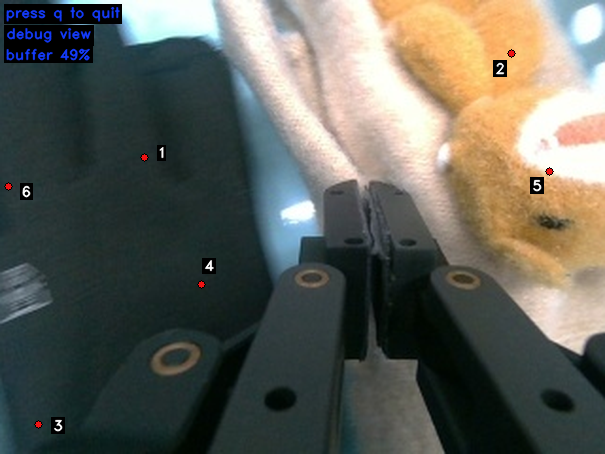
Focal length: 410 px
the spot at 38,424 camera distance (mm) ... 115
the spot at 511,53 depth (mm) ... 86
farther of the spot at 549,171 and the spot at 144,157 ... spot at 144,157
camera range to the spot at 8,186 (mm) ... 122
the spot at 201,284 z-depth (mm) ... 116
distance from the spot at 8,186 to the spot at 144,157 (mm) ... 39
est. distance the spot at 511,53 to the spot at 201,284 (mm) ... 96
